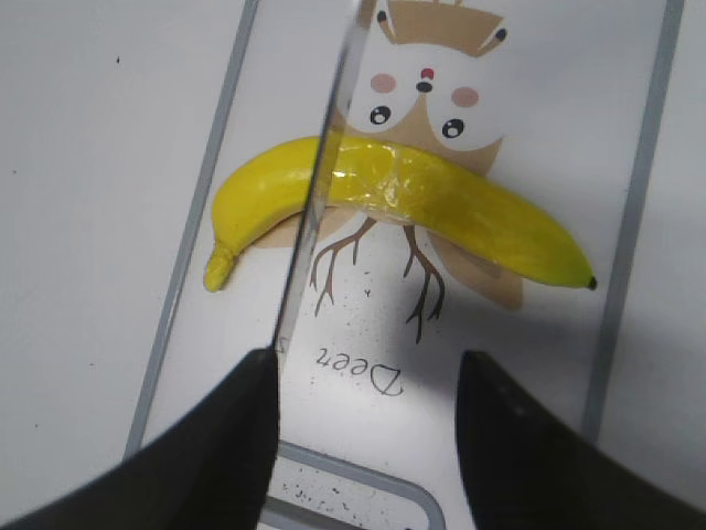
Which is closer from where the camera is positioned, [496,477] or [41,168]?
[496,477]

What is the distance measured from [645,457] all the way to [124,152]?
0.291 metres

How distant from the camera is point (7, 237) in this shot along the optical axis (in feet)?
0.980

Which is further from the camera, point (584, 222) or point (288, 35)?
point (288, 35)

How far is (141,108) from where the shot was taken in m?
0.287

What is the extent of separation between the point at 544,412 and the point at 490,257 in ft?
0.467

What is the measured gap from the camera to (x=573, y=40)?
247 millimetres

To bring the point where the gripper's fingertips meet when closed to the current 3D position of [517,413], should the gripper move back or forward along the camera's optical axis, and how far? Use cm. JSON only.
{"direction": "back", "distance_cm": 3.0}

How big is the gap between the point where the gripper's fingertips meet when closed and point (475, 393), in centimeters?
2.7

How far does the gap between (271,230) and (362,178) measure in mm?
59

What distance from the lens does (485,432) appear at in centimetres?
9.7

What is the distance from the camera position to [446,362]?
0.820ft

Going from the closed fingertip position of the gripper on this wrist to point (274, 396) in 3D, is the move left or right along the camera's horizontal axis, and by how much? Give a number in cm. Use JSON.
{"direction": "left", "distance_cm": 2.0}

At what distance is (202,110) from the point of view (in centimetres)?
28.0

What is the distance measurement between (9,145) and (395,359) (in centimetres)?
24.0

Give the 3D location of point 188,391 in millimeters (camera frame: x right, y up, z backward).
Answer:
(-84, -71, -273)

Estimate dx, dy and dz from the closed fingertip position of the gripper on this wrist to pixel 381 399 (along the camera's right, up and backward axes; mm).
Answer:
(9, -38, -135)

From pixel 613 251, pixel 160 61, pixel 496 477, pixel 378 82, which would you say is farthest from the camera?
pixel 160 61

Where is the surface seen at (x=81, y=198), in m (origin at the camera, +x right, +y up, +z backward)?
(-0.147, 0.027, -0.291)

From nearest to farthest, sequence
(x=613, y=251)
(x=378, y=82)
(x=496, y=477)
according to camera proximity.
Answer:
(x=496, y=477)
(x=613, y=251)
(x=378, y=82)

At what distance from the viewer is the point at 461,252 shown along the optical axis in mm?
252

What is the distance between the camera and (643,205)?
24.2 cm

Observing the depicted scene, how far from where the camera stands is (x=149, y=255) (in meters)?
0.283

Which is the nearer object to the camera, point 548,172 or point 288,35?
point 548,172

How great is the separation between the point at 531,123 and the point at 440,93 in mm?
44

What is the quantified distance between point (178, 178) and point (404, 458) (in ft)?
0.587

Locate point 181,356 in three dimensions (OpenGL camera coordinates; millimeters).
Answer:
(-88, -54, -274)
